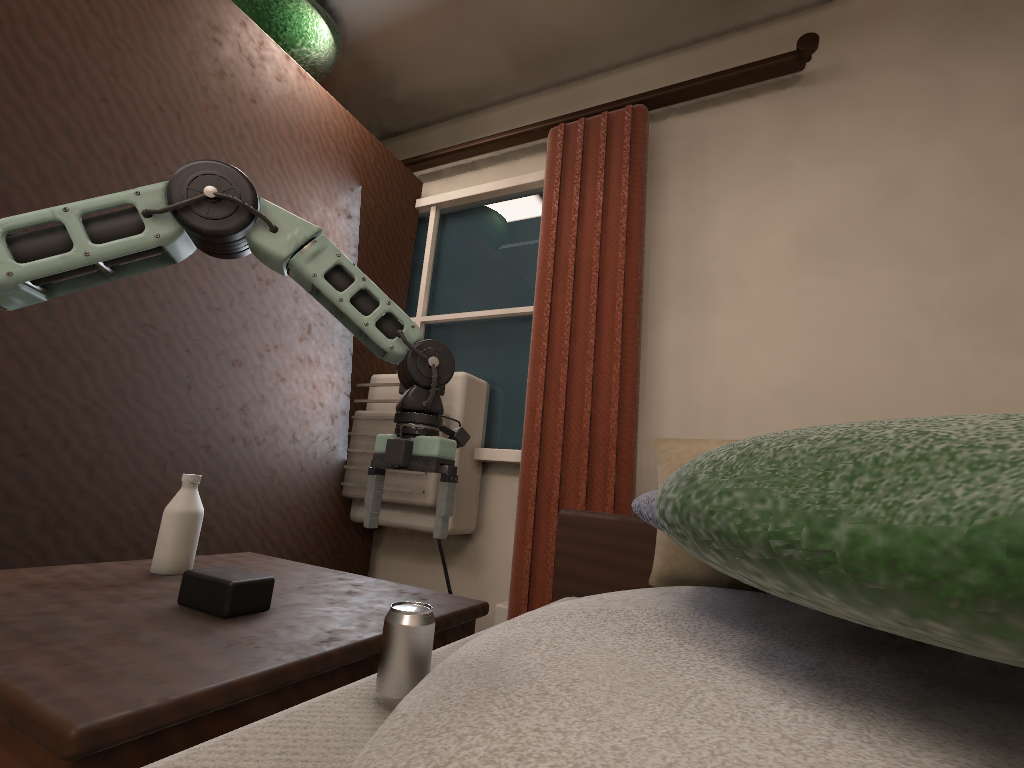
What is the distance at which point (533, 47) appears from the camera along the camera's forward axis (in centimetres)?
224.3

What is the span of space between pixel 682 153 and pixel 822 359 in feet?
3.31

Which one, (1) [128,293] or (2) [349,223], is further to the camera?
(2) [349,223]

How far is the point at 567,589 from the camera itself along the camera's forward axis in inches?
58.10

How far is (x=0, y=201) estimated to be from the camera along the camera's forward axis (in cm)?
117.1

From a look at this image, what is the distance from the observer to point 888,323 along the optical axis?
160.6 cm

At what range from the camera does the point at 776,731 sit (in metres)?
0.36

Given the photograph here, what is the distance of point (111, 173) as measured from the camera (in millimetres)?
1371

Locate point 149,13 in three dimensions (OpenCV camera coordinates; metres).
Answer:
(-1.057, -1.081, 1.462)

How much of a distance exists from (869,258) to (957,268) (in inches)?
9.09

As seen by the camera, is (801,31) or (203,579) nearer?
(203,579)

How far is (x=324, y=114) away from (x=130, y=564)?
1.75 m

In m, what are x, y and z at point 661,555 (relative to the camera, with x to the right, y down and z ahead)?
(0.349, 0.400, 1.170)

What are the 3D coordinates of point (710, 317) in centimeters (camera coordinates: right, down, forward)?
(73.7, -24.7, 186.2)

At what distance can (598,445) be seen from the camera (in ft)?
5.84

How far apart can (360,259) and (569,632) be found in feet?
6.34

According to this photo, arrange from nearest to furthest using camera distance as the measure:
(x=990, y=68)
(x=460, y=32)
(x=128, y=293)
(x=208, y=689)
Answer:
(x=208, y=689), (x=128, y=293), (x=990, y=68), (x=460, y=32)

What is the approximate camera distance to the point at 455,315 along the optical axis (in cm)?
230.5

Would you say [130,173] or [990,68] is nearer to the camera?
[130,173]

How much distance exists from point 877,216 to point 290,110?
6.984 feet

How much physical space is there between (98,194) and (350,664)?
54.83 inches

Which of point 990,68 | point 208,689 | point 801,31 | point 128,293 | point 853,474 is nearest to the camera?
point 853,474

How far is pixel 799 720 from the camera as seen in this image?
38.5cm
